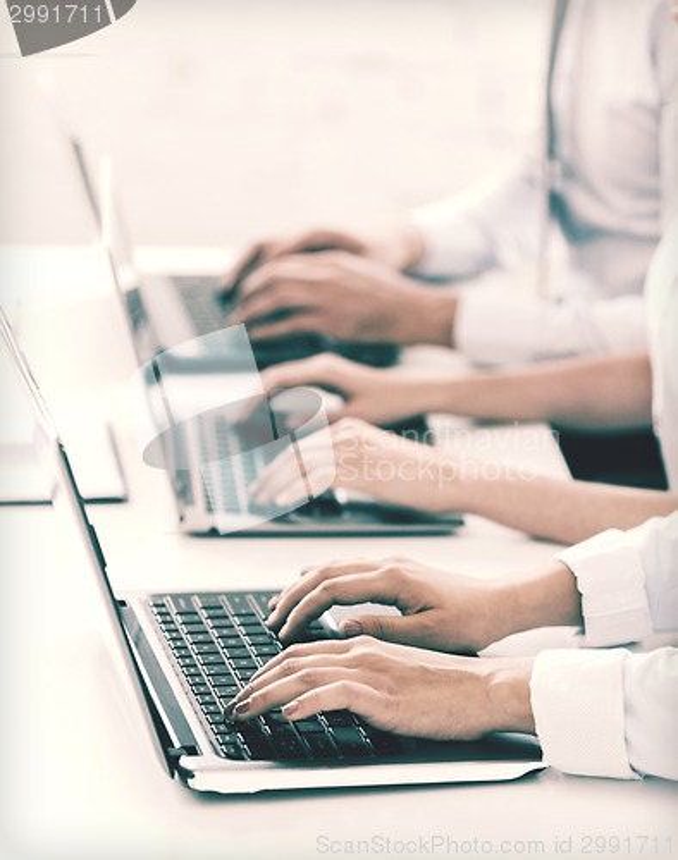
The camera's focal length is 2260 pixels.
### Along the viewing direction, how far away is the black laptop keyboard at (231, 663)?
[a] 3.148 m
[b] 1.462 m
[b]

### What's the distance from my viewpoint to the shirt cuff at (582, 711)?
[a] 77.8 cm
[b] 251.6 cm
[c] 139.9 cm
[c]

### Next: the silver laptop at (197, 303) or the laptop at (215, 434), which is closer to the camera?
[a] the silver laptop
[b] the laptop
[b]

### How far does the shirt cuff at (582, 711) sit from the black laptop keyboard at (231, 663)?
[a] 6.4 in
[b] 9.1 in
[b]

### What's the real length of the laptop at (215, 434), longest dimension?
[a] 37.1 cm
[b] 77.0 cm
[a]

